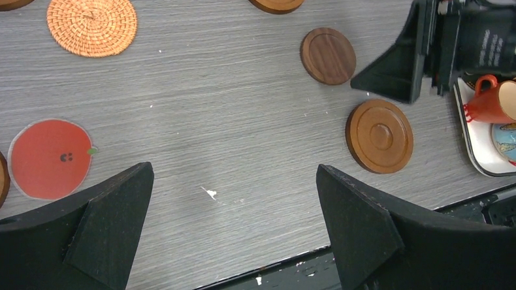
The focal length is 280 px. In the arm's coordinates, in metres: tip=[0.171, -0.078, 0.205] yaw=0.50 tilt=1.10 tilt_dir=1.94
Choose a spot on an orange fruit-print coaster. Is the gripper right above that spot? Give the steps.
Orange fruit-print coaster: pixel (51, 151)
Spot straight below the gripper: (194, 183)
Gap right in the picture ≈ -0.156 m
Gap up in the picture ≈ 0.033 m
Picture right, in the arm's axes = (cos(yaw), sin(yaw)) = (cos(0.50), sin(0.50)) = (0.878, 0.479)
Picture up, in the arm's axes = (-sin(yaw), cos(yaw)) = (-0.479, 0.878)
Move = gap right * picture right + gap up * picture up = -0.156 * (0.878, 0.479) + 0.033 * (-0.479, 0.878) = (-0.153, -0.046) m
New position = tip + move = (0.171, -0.078) + (-0.153, -0.046) = (0.018, -0.124) m
Distance to move = sqrt((-0.153)^2 + (-0.046)^2) = 0.160 m
Lined up (within 0.02 m)? 0.160 >= 0.02, so no
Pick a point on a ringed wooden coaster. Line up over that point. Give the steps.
Ringed wooden coaster: pixel (380, 139)
Spot straight below the gripper: (194, 183)
Gap right in the picture ≈ 0.265 m
Gap up in the picture ≈ 0.064 m
Picture right, in the arm's axes = (cos(yaw), sin(yaw)) = (cos(0.50), sin(0.50)) = (0.878, 0.479)
Picture up, in the arm's axes = (-sin(yaw), cos(yaw)) = (-0.479, 0.878)
Move = gap right * picture right + gap up * picture up = 0.265 * (0.878, 0.479) + 0.064 * (-0.479, 0.878) = (0.202, 0.183) m
New position = tip + move = (0.171, -0.078) + (0.202, 0.183) = (0.373, 0.105) m
Distance to move = sqrt(0.202^2 + 0.183^2) = 0.273 m
Lined up already (within 0.02 m)? 0.273 >= 0.02, so no
